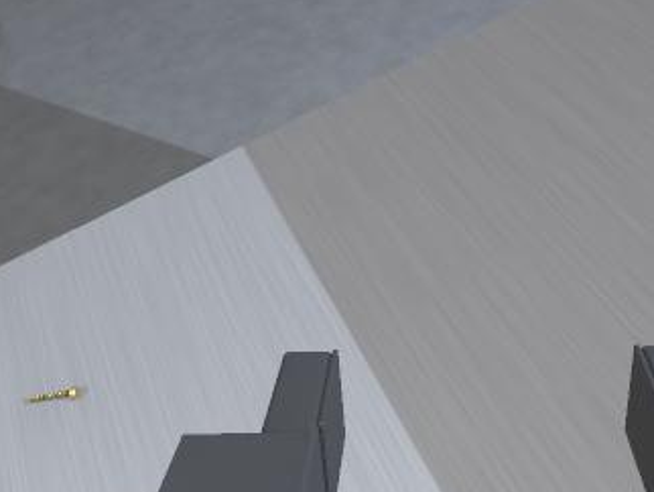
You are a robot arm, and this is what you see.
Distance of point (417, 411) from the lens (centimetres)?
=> Approx. 32 centimetres
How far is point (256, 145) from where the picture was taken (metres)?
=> Approx. 0.45 metres
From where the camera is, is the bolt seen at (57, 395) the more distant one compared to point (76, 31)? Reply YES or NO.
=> NO
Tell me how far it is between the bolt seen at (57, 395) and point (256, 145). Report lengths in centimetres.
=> Approx. 17 centimetres
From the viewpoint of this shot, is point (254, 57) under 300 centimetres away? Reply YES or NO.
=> YES
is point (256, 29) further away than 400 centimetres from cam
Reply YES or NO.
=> NO
